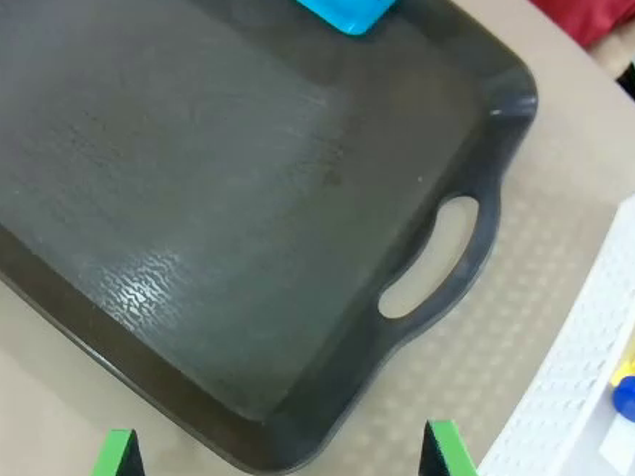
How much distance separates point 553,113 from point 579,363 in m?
0.178

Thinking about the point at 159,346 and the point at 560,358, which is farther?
the point at 560,358

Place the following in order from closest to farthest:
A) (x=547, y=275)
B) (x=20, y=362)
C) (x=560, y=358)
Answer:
(x=20, y=362)
(x=560, y=358)
(x=547, y=275)

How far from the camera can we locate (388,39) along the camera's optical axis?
1.034 feet

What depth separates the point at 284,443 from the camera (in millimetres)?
231

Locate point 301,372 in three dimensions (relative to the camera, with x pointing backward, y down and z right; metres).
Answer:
(-0.256, 0.067, -0.007)

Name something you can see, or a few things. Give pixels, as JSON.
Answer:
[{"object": "white mesh basket", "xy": [585, 424]}]

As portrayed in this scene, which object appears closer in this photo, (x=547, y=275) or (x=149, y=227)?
(x=149, y=227)

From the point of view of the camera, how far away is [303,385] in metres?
0.254

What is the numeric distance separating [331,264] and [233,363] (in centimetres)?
7.2

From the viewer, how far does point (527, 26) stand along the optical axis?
1.169 ft

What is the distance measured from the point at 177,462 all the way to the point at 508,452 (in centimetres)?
17.3

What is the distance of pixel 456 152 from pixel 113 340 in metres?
0.219

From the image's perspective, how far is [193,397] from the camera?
232 millimetres

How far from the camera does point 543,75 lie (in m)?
0.347

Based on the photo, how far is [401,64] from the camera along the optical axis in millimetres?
313

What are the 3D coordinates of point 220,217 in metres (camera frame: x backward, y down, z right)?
(-0.264, -0.011, -0.049)

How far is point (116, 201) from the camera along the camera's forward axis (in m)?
0.253
